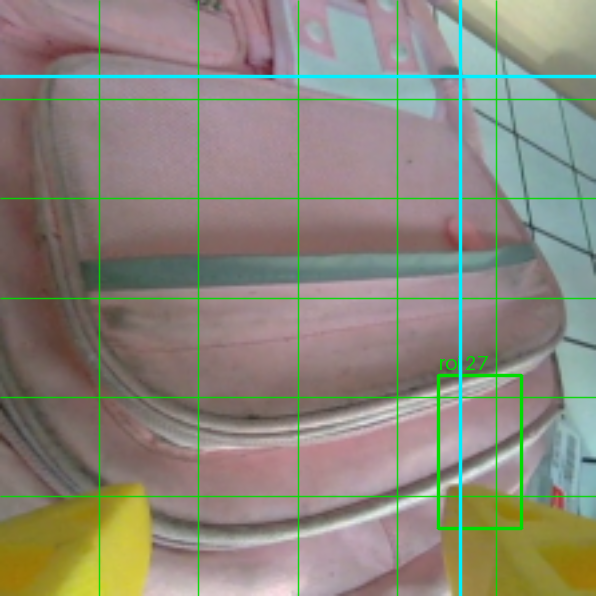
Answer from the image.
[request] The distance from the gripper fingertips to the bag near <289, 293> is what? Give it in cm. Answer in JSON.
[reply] {"estimate_cm": 9.9}
